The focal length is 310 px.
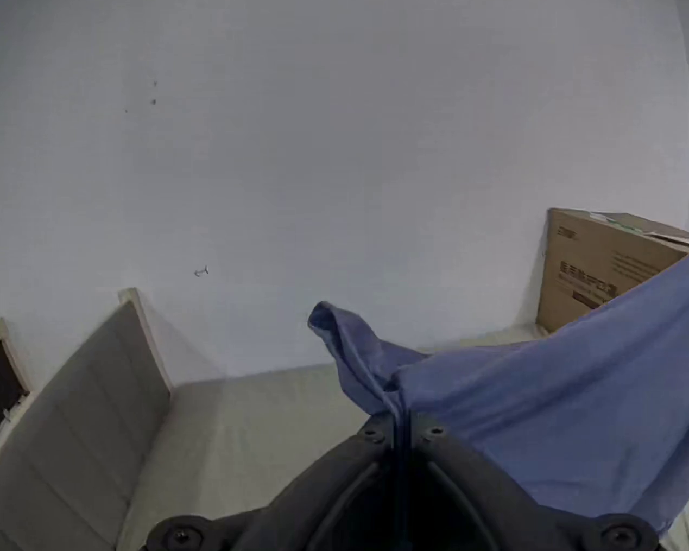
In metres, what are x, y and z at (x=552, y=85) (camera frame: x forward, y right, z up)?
(0.821, 0.726, 0.726)

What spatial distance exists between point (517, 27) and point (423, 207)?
2.526ft

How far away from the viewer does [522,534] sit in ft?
0.13

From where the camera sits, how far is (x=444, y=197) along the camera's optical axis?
3.082 ft

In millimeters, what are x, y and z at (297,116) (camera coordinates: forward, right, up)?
(816, -149, 453)

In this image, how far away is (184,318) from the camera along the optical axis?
0.97m

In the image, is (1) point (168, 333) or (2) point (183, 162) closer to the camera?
(2) point (183, 162)

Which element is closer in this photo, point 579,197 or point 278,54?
point 278,54

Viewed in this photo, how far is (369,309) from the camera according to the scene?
40.63 inches

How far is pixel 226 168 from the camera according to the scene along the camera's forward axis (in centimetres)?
83.9

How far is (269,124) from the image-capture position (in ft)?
2.67

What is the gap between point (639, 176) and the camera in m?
0.97

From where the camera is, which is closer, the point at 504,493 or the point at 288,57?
the point at 504,493

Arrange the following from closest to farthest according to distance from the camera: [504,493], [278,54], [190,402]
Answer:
1. [504,493]
2. [278,54]
3. [190,402]

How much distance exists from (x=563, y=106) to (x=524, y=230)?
53.2 cm

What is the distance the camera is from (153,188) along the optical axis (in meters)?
0.83

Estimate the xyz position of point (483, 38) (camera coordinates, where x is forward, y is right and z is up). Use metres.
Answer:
(0.759, 0.417, 0.804)

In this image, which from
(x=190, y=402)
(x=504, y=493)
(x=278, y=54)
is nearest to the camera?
(x=504, y=493)

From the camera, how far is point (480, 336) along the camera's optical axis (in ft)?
3.63

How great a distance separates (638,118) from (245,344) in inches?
77.15

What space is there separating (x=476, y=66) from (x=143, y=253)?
1223mm

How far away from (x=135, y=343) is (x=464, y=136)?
1230 millimetres

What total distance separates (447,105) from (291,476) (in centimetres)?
112.6
